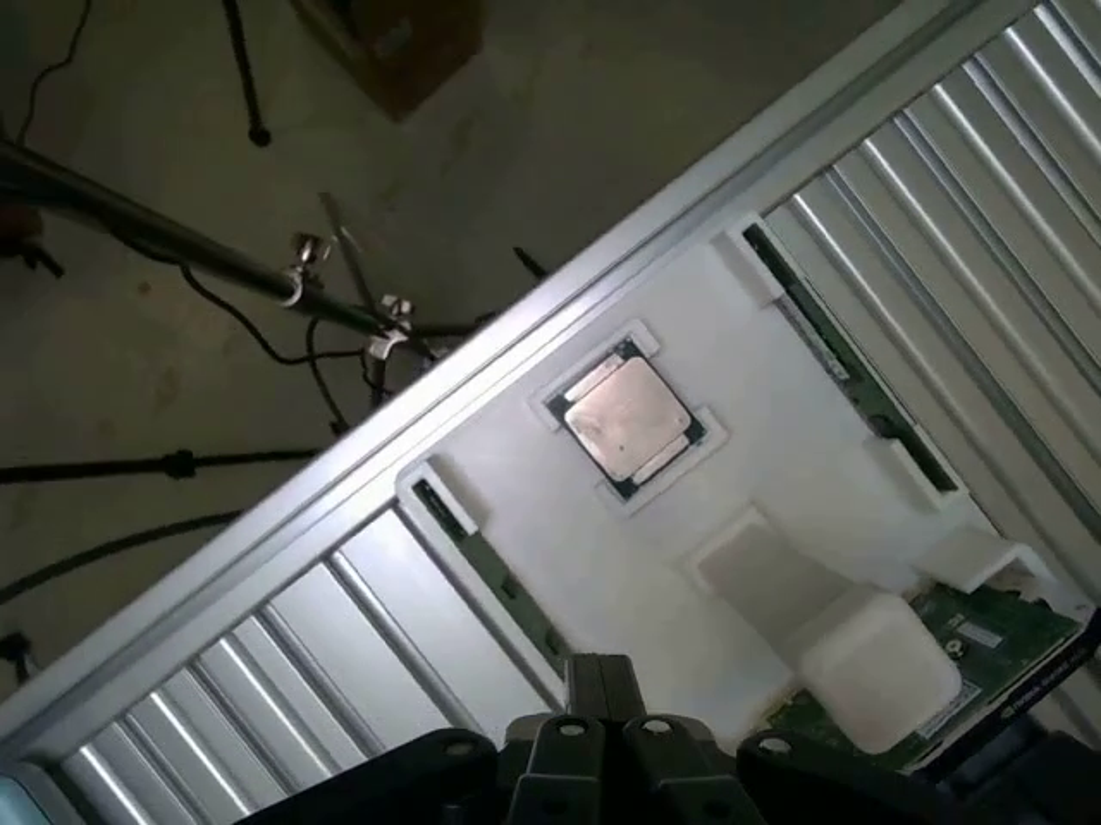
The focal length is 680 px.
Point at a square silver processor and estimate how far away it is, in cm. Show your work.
Pixel: (628, 420)
Opposite edges: (590, 374), (664, 463)
Apparent size = sqrt((664 - 590)^2 + (463 - 374)^2) = 116 px
True size: about 4.8 cm
Distance from the camera = focal length * true size / apparent size = 680 * 4.8 / 116 = 28.1 cm
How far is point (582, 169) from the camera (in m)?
1.131
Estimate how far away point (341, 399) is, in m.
1.151
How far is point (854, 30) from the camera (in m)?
1.133
